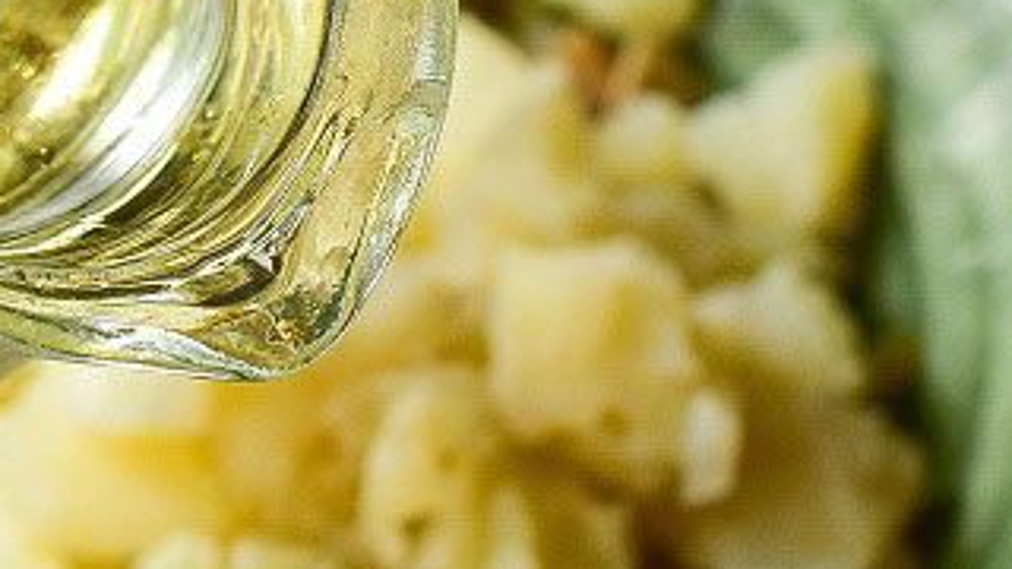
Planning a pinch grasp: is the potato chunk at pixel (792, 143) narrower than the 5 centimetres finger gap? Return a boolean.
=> true
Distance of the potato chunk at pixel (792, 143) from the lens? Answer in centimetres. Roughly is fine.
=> 44 centimetres
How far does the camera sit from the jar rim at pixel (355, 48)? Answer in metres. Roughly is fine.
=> 0.32 metres
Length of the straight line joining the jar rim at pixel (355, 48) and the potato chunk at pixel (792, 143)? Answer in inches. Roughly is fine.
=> 5 inches
